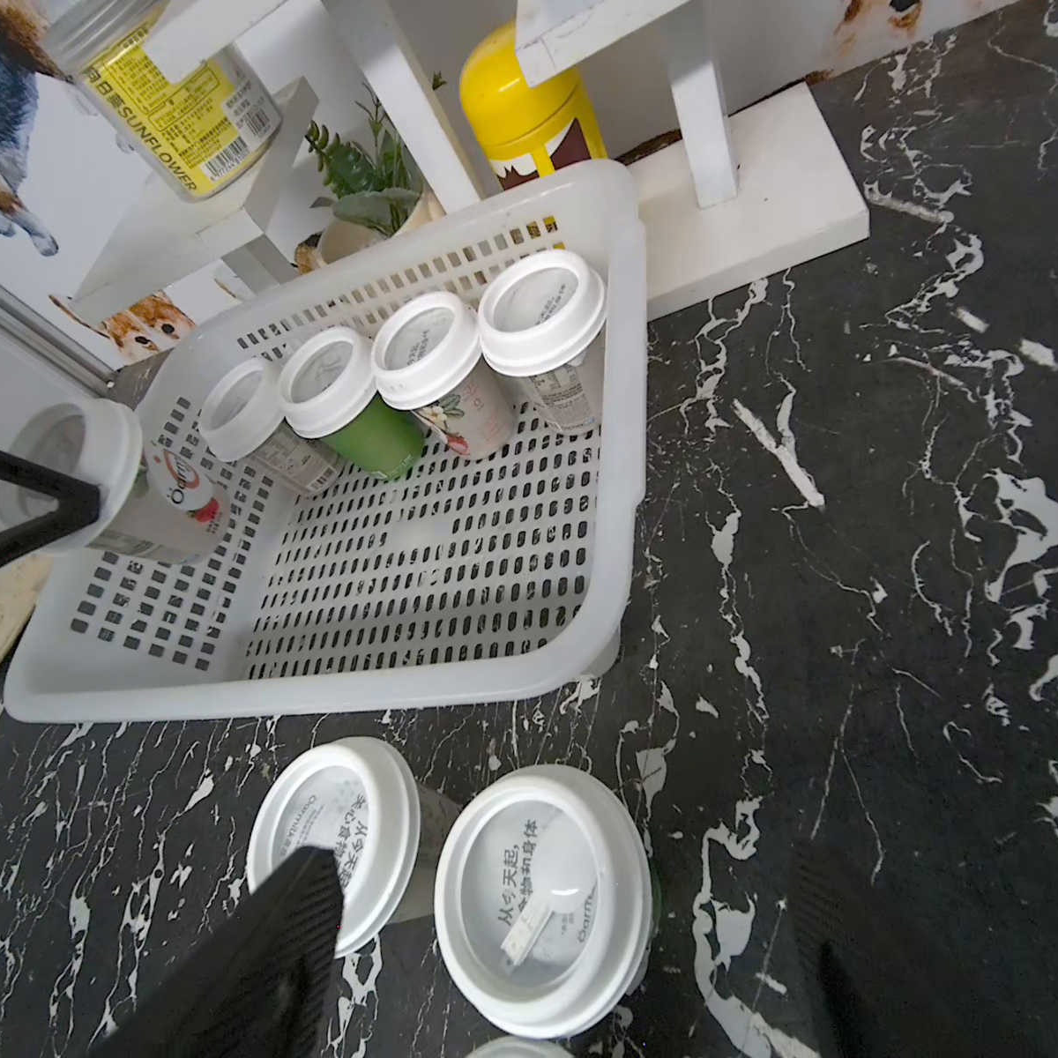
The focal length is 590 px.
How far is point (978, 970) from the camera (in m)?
0.19
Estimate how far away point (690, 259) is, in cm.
38.1
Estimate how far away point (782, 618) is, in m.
0.27
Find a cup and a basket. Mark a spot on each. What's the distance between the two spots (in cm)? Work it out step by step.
Cup: pixel (434, 376), depth ≈ 32.3 cm
Basket: pixel (440, 585), depth ≈ 35.6 cm
Difference across the image ≈ 10.9 cm
Depth difference = 35.6 - 32.3 = 3.3 cm
Straight-line distance = √(difference across the image² + depth difference²) = √(10.9² + 3.3²) = 11.4 cm
